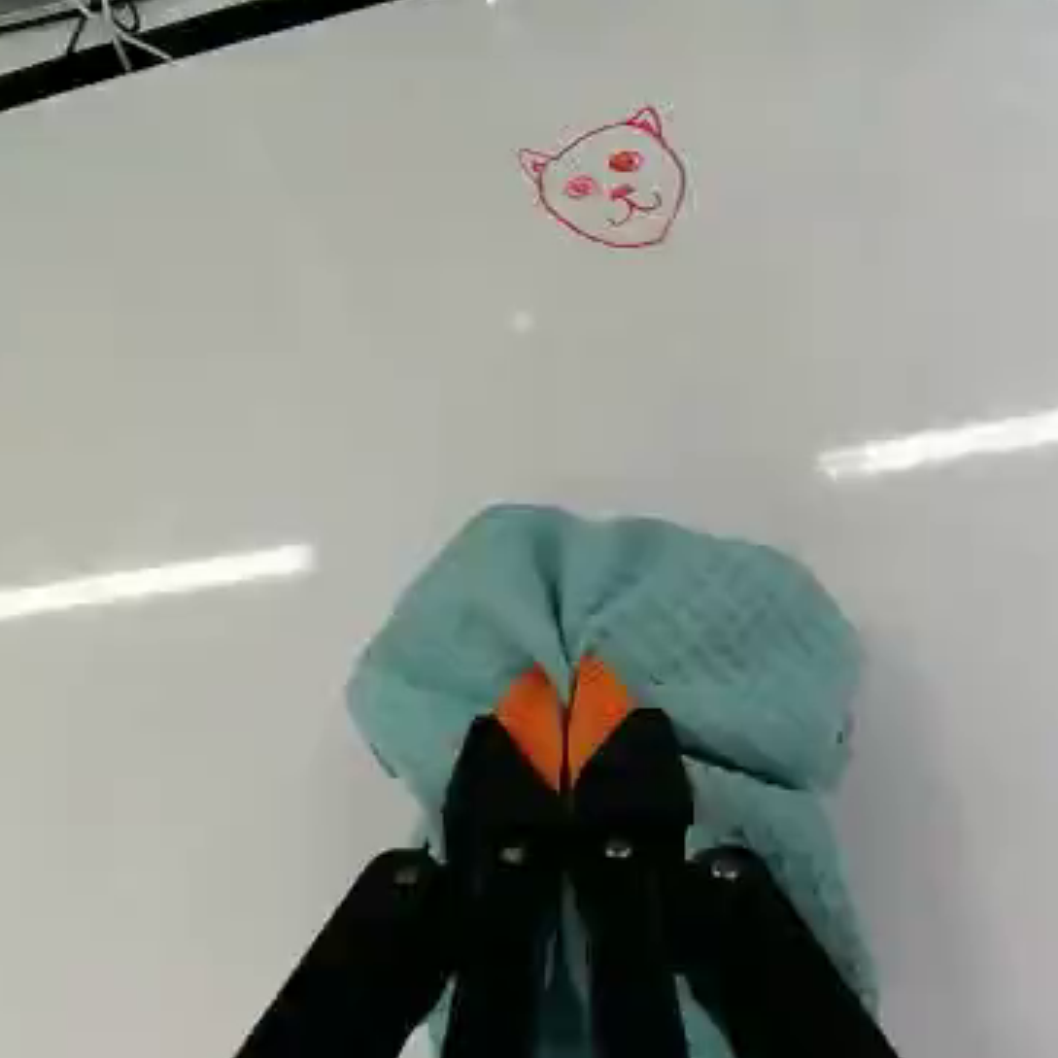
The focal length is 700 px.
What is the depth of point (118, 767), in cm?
29.3
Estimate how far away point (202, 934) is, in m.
0.27
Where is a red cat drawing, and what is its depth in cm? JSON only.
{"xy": [613, 182], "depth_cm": 35.7}
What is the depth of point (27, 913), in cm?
27.8
